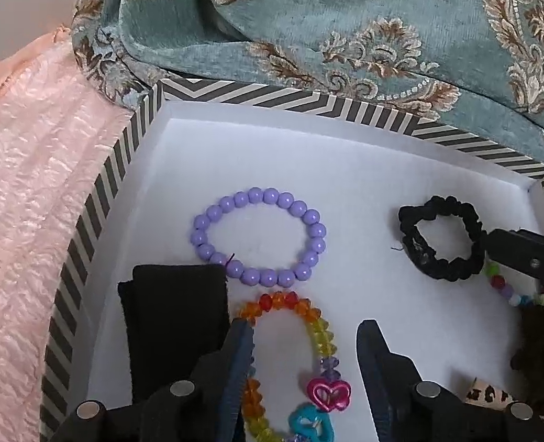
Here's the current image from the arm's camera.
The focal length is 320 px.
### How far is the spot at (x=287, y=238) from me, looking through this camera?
18.2 cm

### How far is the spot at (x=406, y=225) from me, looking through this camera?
18.3 cm

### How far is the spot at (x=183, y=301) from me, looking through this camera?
13.4 cm

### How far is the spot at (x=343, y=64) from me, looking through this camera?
25.0 cm

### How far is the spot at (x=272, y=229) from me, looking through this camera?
18.4 cm

